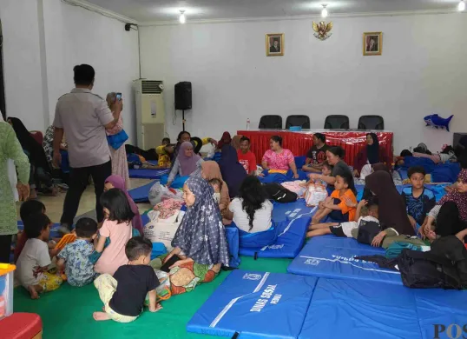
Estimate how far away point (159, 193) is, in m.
5.773
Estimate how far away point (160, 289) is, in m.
3.230
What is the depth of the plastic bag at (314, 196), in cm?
575.4
